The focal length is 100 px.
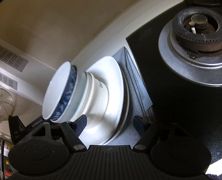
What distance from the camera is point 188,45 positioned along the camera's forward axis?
111 mm

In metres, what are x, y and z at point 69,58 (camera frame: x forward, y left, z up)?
(0.449, 0.198, 0.167)

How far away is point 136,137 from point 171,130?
0.073m

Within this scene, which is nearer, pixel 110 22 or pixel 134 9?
pixel 134 9

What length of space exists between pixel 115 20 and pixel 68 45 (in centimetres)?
22.5

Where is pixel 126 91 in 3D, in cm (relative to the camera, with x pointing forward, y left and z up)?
(19.3, -2.9, 0.3)

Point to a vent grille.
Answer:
(12,58)

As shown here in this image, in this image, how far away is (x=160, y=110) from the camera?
13.6 centimetres

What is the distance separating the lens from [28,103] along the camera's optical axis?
414 millimetres

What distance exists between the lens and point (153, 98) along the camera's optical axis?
153 mm

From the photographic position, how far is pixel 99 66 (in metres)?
0.229

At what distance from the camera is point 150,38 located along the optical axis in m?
0.214

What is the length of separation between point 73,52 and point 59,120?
1.252 feet

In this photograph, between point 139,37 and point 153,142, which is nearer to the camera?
point 153,142

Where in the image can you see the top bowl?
[55,94]

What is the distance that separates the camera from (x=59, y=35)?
0.345 meters

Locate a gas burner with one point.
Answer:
(194, 28)

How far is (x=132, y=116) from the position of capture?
164mm

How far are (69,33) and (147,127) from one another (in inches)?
16.85

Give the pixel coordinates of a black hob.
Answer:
(173, 96)

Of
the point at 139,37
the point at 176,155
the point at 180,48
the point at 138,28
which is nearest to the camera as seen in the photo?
the point at 176,155
